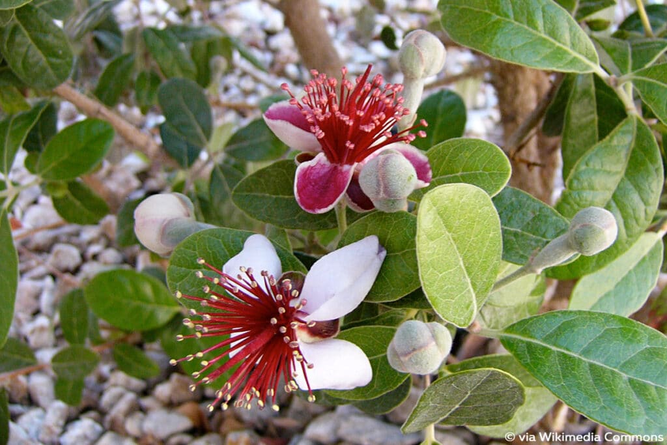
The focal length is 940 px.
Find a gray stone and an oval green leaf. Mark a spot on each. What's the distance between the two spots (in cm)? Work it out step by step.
Gray stone: at (165, 423), depth ≈ 45.8 cm
Oval green leaf: at (458, 249), depth ≈ 24.7 cm
Difference in the image plane ≈ 14.7 cm
Depth difference = 45.8 − 24.7 = 21.1 cm
Total distance = √(difference in the image plane² + depth difference²) = √(14.7² + 21.1²) = 25.7 cm
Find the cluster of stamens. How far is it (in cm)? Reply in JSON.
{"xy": [248, 337], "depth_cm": 27.5}
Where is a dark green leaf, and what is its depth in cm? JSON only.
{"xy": [468, 399], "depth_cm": 26.6}
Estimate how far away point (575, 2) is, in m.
0.349
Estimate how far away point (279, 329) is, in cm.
27.3
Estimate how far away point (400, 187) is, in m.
0.249
